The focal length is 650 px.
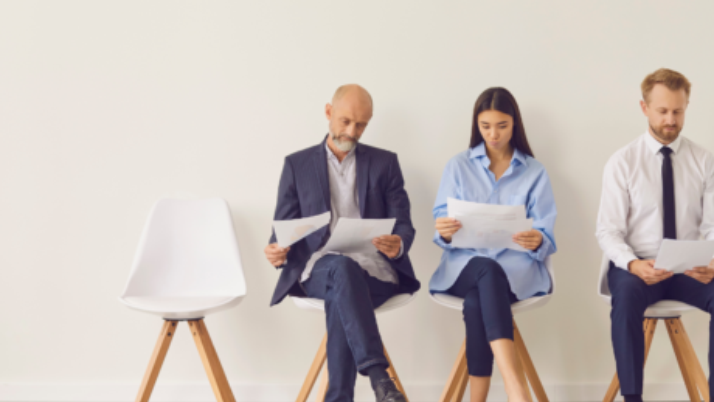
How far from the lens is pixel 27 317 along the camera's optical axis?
114 inches

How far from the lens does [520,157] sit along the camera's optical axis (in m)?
2.50

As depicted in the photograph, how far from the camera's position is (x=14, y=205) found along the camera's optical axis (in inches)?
114

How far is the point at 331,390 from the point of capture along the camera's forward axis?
210 centimetres

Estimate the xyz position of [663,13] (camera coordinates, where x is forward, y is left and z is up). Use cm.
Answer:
(272, -129, 79)

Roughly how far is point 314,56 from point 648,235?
1529 mm

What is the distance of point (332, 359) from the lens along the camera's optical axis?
2.11 meters

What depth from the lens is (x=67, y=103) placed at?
114 inches

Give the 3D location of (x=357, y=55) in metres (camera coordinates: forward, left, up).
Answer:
(2.80, 0.00, 0.63)

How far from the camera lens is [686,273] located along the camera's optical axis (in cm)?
222

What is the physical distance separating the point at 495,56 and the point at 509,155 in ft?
1.58

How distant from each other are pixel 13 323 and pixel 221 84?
4.64ft

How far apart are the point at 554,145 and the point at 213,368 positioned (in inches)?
65.6

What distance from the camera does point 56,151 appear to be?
289 centimetres

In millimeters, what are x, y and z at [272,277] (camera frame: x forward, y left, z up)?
(2826, 369, -333)

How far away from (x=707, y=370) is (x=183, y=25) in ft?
8.84

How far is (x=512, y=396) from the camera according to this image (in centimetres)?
202

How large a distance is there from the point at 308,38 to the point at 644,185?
58.8 inches
